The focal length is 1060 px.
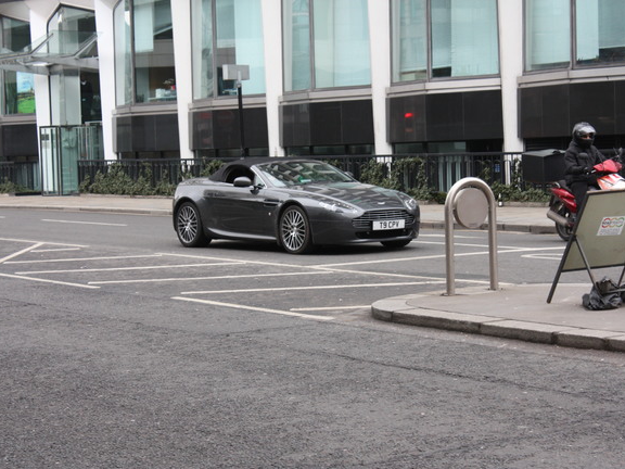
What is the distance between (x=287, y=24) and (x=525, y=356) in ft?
82.9

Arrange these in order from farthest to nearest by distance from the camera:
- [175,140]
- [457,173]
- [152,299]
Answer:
1. [175,140]
2. [457,173]
3. [152,299]

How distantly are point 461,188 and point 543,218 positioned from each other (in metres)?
10.9

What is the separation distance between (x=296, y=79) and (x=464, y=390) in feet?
83.7

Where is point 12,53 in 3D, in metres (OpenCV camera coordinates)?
(-10.97, -6.60, 38.75)

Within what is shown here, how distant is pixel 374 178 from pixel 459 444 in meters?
22.2

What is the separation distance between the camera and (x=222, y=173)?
16.7m

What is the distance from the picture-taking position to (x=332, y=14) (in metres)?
30.1

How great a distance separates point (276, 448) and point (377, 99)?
23.7m

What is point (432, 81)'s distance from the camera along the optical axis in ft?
88.4

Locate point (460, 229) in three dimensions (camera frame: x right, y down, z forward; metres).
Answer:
(2.83, -0.09, 20.13)

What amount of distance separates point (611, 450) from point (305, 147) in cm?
2622

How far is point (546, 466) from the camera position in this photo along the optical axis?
4.72 meters

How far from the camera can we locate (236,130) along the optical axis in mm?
32560

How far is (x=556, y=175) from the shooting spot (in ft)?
53.3

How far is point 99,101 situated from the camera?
136ft

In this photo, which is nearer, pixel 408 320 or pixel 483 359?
pixel 483 359

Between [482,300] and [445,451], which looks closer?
[445,451]

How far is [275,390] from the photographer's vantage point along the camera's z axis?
6468 millimetres

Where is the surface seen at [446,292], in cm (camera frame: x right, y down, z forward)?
(124, 54, 978)

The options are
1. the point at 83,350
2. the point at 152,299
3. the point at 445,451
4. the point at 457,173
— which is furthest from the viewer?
the point at 457,173

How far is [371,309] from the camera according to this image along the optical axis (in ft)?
30.6

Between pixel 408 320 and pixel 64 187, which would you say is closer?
pixel 408 320
